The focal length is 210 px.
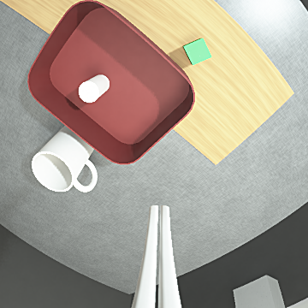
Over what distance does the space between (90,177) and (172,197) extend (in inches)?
7.01

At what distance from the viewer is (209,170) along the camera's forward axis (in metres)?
0.395

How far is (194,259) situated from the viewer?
1.845ft

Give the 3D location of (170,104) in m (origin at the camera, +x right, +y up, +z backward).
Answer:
(0.027, 0.079, -0.329)

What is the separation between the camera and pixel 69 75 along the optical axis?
31.2cm

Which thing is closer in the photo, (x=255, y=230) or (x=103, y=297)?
(x=255, y=230)

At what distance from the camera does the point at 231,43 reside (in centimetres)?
27.2

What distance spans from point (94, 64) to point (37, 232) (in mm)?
541

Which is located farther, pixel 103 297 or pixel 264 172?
pixel 103 297

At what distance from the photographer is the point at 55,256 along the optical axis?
63.2cm

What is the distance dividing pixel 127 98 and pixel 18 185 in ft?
1.243

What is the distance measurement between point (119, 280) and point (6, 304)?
16.43 inches

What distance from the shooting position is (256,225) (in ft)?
1.551

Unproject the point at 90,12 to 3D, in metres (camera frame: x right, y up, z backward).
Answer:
(-0.099, 0.215, -0.258)

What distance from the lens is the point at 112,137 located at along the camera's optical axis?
1.188 ft

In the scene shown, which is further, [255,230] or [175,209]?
[255,230]

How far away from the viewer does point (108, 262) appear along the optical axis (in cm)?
60.4

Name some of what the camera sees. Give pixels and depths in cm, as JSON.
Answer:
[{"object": "bin", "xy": [131, 76], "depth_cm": 30.9}, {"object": "block", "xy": [197, 51], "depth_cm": 25.9}, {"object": "cylinder", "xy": [93, 88], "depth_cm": 26.8}, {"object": "mug", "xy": [56, 169], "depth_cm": 34.5}]
